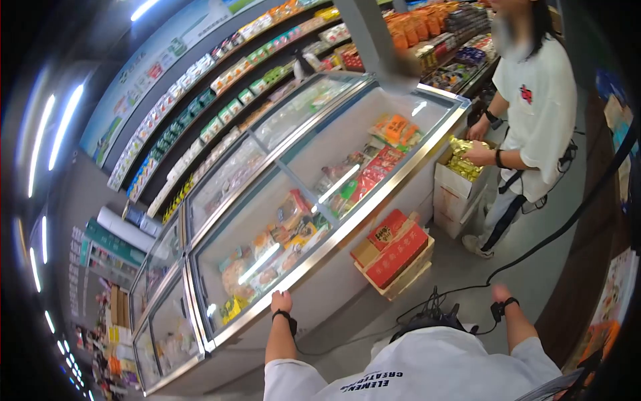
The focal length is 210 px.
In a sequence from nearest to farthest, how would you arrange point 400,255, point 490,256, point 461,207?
point 400,255 → point 461,207 → point 490,256

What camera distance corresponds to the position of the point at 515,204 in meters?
0.581

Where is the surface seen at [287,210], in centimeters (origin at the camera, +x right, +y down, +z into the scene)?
(-28.5, 3.9, 131.5)

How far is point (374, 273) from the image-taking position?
76.0 centimetres

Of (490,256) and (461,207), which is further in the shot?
(490,256)

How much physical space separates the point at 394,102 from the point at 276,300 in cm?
134.6

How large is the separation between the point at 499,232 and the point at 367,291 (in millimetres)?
903

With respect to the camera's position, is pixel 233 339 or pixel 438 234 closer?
pixel 233 339

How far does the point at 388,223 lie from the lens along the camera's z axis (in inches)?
34.11

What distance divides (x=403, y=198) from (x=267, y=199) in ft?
3.665

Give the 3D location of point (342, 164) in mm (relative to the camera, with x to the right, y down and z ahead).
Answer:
(72, -273, 1372)

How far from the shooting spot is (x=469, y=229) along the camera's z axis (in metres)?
1.193

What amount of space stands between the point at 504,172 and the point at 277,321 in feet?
3.242

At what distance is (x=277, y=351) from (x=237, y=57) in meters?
3.358

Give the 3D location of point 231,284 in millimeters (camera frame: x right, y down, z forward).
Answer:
(-634, 506, 1113)

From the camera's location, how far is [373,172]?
132.5cm

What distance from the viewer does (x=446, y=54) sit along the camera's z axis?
3.977ft

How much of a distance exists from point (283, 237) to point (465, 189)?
3.672 feet

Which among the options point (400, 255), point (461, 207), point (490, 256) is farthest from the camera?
point (490, 256)

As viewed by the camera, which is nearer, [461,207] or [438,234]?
[461,207]

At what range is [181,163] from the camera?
269.4 cm

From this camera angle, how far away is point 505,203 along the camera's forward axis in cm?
62.6

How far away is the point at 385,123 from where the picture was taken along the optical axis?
1.363m
